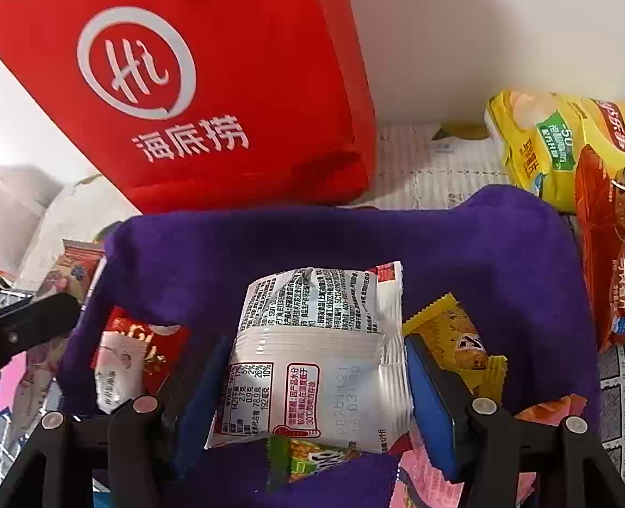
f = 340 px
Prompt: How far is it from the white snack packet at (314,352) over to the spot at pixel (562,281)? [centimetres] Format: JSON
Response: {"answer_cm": 14}

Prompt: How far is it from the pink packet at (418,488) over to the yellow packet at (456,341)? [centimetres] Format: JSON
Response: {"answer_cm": 7}

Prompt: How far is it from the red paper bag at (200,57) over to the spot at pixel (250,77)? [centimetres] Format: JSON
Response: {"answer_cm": 3}

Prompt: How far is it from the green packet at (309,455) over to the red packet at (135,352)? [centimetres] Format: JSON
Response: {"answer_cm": 13}

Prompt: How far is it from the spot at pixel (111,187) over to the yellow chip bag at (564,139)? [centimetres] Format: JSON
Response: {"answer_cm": 48}

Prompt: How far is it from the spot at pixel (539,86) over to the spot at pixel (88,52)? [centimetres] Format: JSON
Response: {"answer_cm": 36}

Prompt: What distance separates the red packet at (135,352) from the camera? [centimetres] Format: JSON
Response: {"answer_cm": 19}

